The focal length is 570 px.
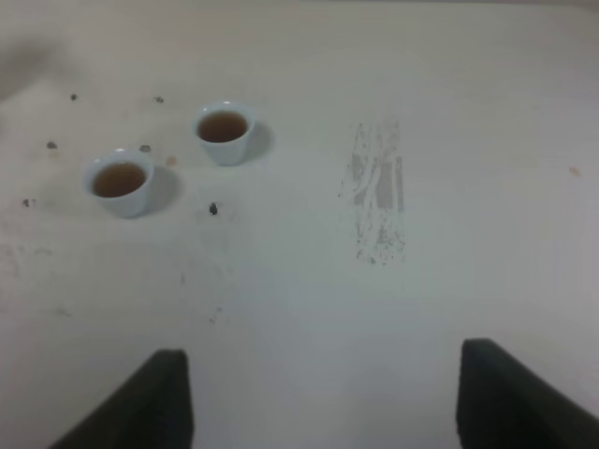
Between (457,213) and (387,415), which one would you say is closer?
(387,415)

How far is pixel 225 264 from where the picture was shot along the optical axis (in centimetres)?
45.3

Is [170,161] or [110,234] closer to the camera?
[110,234]

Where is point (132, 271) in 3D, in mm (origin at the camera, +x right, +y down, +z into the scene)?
(-133, 36, 448)

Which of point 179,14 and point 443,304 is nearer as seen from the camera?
point 443,304

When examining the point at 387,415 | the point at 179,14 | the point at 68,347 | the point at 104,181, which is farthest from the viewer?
the point at 179,14

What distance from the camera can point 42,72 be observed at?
1.976 ft

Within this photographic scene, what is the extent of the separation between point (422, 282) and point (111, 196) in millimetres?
259

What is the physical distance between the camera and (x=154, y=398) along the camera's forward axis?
0.314 feet

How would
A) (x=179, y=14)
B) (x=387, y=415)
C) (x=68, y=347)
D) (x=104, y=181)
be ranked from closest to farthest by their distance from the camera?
(x=387, y=415) < (x=68, y=347) < (x=104, y=181) < (x=179, y=14)

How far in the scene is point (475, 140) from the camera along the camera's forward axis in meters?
0.544

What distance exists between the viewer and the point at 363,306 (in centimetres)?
43.0

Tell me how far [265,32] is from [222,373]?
41.1cm

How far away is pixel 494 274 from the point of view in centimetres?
45.0

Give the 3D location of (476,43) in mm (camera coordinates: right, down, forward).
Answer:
(195, -203, 640)

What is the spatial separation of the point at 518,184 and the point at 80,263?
1.237 ft

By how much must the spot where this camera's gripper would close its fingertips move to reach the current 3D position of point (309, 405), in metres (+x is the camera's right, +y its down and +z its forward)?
(0.003, 0.090, 0.262)

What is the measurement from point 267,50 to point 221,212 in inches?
9.23

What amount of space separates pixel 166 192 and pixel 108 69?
192mm

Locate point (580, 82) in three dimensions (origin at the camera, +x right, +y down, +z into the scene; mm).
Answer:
(290, -148, 598)

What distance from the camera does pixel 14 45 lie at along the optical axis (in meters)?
0.631

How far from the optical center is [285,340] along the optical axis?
41.2 cm

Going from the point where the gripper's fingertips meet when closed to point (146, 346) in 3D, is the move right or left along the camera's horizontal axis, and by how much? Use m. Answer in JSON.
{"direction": "left", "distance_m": 0.113}

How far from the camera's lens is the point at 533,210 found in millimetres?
490

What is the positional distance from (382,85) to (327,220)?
7.50 inches

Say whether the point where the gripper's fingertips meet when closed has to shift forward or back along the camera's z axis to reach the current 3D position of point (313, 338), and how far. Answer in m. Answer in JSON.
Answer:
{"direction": "forward", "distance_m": 0.293}

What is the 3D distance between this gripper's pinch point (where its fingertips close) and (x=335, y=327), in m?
0.303
